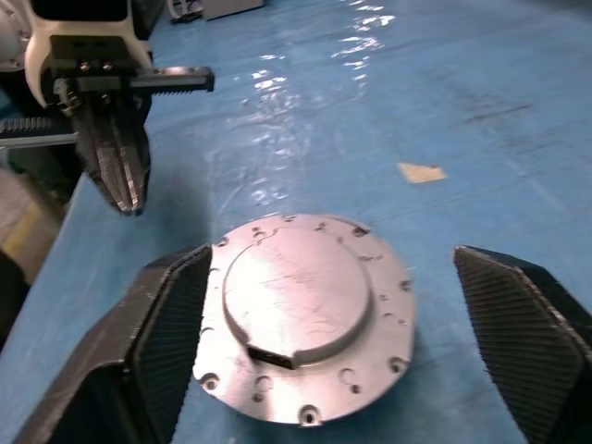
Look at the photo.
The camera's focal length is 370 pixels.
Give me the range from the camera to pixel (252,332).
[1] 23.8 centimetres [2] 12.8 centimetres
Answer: [2]
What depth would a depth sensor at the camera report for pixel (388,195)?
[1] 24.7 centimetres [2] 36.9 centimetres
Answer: [1]
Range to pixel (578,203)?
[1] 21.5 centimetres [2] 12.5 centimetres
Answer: [1]
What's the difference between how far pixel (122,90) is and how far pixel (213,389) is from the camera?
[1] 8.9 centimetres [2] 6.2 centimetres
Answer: [2]
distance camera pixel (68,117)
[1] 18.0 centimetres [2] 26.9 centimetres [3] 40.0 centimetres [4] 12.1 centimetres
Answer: [1]
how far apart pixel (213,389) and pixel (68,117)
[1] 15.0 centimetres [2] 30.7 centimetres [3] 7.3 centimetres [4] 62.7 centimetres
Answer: [1]
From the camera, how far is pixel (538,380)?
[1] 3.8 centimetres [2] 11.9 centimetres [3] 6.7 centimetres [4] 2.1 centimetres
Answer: [3]
